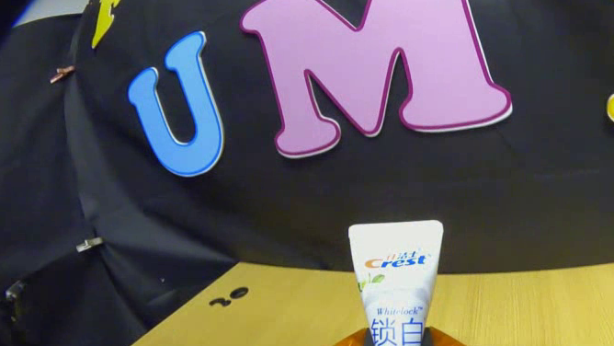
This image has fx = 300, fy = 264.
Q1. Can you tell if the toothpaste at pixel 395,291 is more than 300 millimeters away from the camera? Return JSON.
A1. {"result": false}

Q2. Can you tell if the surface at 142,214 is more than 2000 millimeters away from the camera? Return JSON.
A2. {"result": false}

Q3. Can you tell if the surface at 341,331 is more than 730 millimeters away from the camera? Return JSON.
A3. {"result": false}

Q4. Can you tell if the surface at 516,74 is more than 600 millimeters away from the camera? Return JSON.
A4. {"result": false}

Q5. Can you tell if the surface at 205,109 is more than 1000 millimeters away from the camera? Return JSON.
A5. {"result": false}

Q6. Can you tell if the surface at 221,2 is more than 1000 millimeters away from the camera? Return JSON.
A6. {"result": false}

